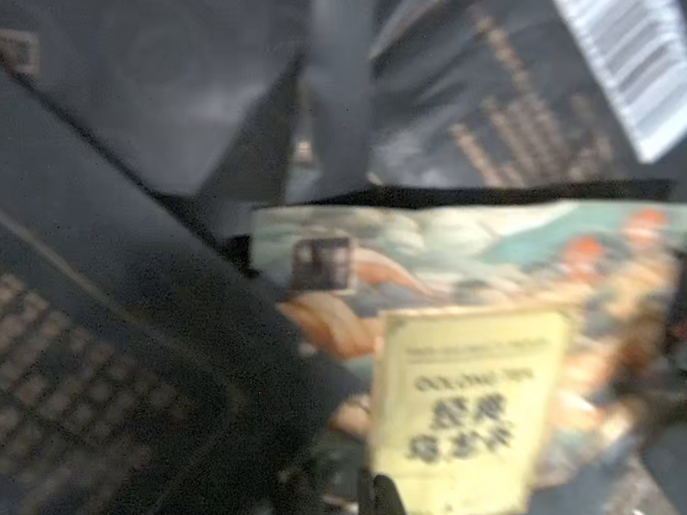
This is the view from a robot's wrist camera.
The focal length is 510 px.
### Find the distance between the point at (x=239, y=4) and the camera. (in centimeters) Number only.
6.1

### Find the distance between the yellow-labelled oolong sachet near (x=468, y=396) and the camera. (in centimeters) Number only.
9.3

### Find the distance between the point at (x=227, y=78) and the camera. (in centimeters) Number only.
6.3

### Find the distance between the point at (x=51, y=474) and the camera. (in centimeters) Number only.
6.5

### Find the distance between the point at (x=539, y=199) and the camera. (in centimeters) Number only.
9.0

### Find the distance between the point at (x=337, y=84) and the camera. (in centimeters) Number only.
7.1

